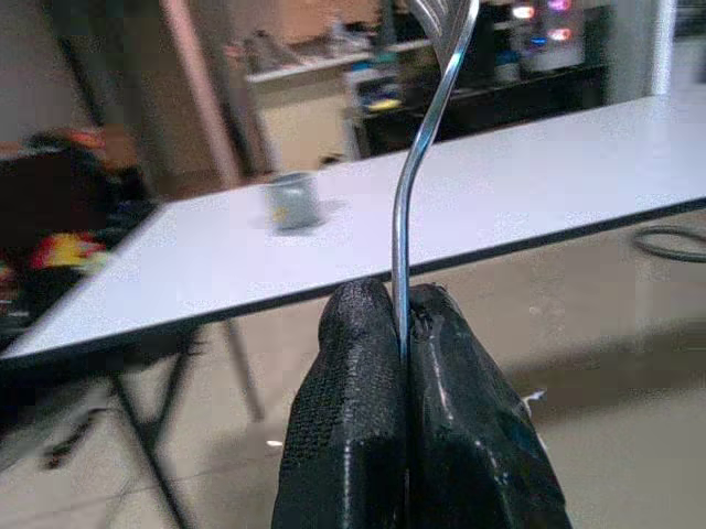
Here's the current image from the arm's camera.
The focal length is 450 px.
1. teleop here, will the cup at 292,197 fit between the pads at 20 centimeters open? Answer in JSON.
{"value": true}
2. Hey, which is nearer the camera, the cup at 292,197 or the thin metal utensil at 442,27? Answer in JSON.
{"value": "thin metal utensil"}
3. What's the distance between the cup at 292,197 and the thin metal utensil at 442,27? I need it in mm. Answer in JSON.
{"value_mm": 597}
